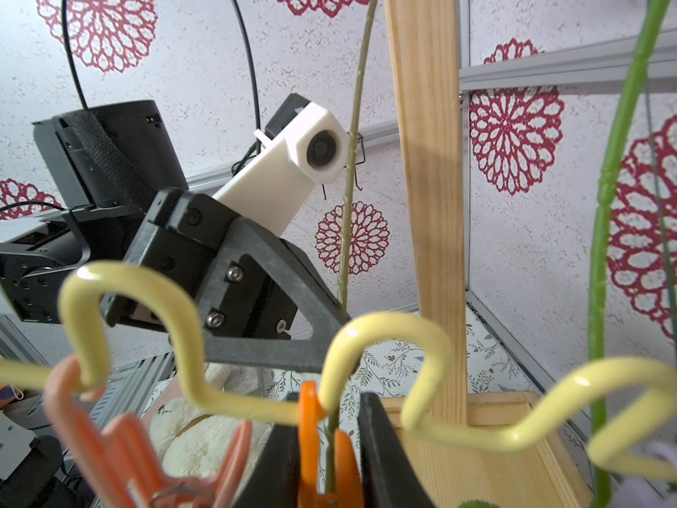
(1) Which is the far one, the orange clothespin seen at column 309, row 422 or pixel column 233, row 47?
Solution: pixel column 233, row 47
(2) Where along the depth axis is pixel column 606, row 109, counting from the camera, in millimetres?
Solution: 301mm
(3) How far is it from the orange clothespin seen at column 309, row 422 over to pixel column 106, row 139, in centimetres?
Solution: 17.0cm
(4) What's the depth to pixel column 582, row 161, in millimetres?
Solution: 342mm
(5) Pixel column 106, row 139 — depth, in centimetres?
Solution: 14.8cm
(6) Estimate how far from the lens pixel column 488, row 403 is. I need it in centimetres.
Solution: 39.6cm
